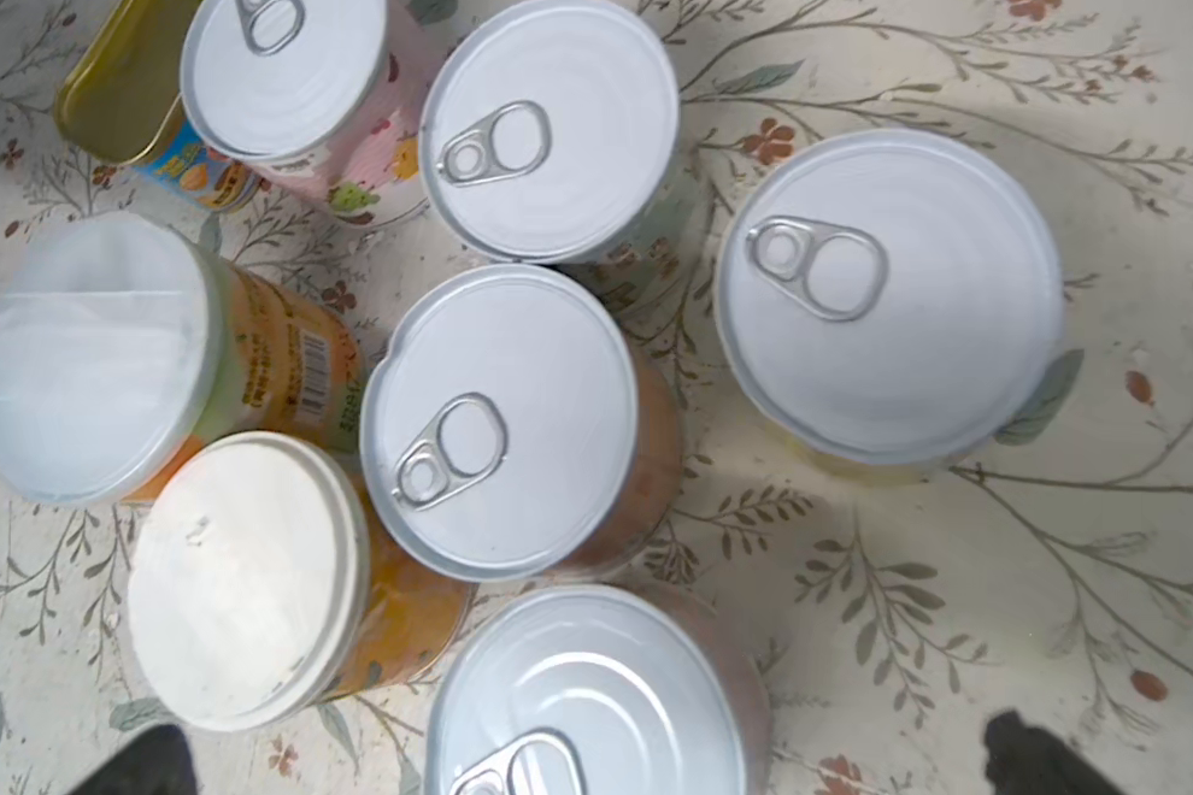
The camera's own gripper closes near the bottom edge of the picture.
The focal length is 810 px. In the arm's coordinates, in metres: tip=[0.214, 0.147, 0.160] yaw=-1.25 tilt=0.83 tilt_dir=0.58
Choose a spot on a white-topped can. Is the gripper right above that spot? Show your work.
White-topped can: pixel (595, 758)
Where the gripper would land: (702, 691)
Gap right in the image: about -0.024 m
Gap up in the image: about -0.013 m
Image right, in the arm's axes = (cos(yaw), sin(yaw)) = (cos(-1.25), sin(-1.25)) = (0.315, -0.949)
Image up, in the arm's axes = (-sin(yaw), cos(yaw)) = (0.949, 0.315)
Move = gap right * image right + gap up * image up = -0.024 * (0.315, -0.949) + (-0.013) * (0.949, 0.315) = (-0.020, 0.019) m
New position = tip + move = (0.214, 0.147) + (-0.020, 0.019) = (0.194, 0.166) m
Length of the move = sqrt((-0.020)^2 + 0.019^2) = 0.028 m
Lined up (within 0.02 m)? 0.028 >= 0.02, so no
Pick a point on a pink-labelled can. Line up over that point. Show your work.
Pink-labelled can: pixel (306, 60)
Where the gripper would land: (702, 691)
Gap right in the image: about -0.114 m
Gap up in the image: about 0.167 m
Image right, in the arm's axes = (cos(yaw), sin(yaw)) = (cos(-1.25), sin(-1.25)) = (0.315, -0.949)
Image up, in the arm's axes = (-sin(yaw), cos(yaw)) = (0.949, 0.315)
Move = gap right * image right + gap up * image up = -0.114 * (0.315, -0.949) + 0.167 * (0.949, 0.315) = (0.123, 0.161) m
New position = tip + move = (0.214, 0.147) + (0.123, 0.161) = (0.337, 0.308) m
Length of the move = sqrt(0.123^2 + 0.161^2) = 0.203 m
Lined up to begin with (within 0.02 m)? 0.203 >= 0.02, so no
